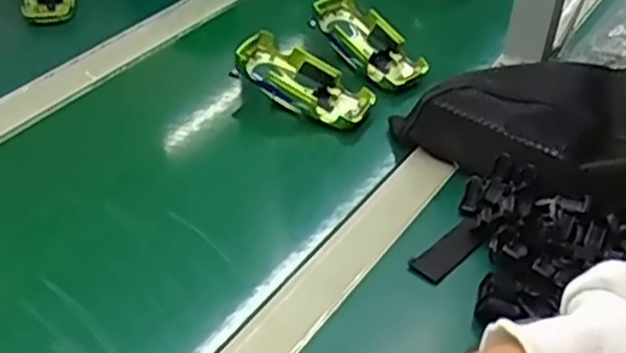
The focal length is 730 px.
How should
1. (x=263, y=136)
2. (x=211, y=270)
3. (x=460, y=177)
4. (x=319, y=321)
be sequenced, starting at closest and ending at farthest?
(x=319, y=321)
(x=211, y=270)
(x=460, y=177)
(x=263, y=136)

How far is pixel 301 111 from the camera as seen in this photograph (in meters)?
0.68

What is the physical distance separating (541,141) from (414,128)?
0.347ft

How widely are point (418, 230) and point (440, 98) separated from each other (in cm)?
12.4

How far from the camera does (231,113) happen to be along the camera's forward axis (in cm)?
70.5

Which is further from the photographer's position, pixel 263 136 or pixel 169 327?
pixel 263 136

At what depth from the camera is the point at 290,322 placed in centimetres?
47.9

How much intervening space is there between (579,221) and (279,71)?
1.038 feet

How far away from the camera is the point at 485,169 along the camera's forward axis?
59.0cm

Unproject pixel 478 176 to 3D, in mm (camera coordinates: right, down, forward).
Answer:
(133, 0, 592)

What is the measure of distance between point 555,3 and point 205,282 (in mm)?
458

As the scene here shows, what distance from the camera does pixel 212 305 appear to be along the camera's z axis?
1.671 feet

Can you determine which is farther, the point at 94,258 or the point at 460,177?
the point at 460,177

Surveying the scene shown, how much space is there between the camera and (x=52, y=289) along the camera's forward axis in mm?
510

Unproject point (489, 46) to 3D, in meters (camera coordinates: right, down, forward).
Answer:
(0.182, -0.134, 0.761)

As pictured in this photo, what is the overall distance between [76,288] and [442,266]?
0.851 feet

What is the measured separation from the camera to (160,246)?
0.55 m

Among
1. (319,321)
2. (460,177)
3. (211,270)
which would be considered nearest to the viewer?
(319,321)

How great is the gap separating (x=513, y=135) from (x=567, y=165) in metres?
0.05

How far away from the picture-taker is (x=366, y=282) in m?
0.52

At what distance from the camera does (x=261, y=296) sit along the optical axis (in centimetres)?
51.0

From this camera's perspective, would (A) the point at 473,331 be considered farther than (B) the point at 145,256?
No

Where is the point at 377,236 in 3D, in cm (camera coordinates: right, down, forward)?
(4.7, 4.4, 53.5)
